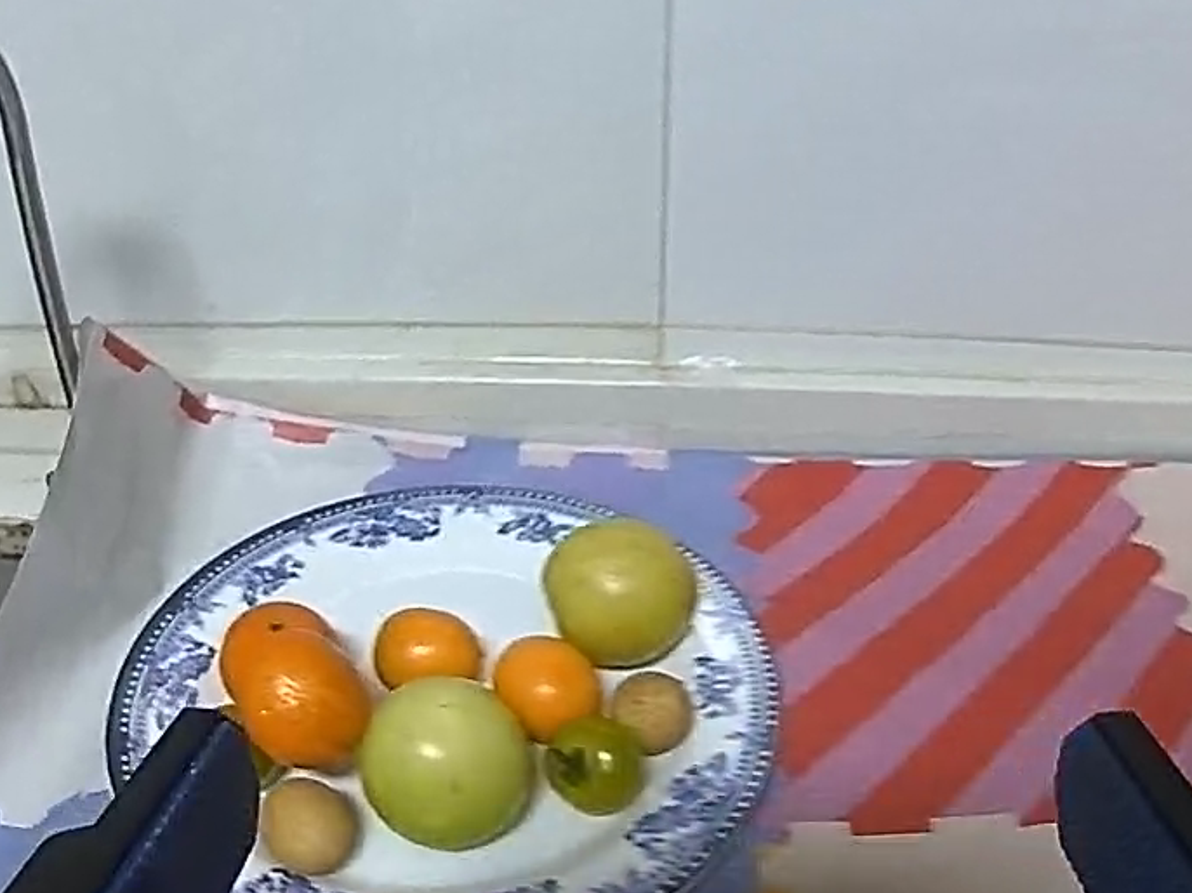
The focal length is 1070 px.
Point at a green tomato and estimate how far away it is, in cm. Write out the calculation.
Location: (615, 577)
Endpoints: (566, 537), (674, 645)
Apparent span = √((674 − 566)² + (645 − 537)²) = 153 px
Physical span ≈ 5.0 cm
Distance = focal length × physical span / apparent span = 1070 × 5.0 / 153 = 35.0 cm
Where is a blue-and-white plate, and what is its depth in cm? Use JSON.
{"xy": [548, 890], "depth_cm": 27.1}
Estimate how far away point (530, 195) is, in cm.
42.0
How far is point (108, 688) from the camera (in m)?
0.335
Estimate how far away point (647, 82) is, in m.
0.394
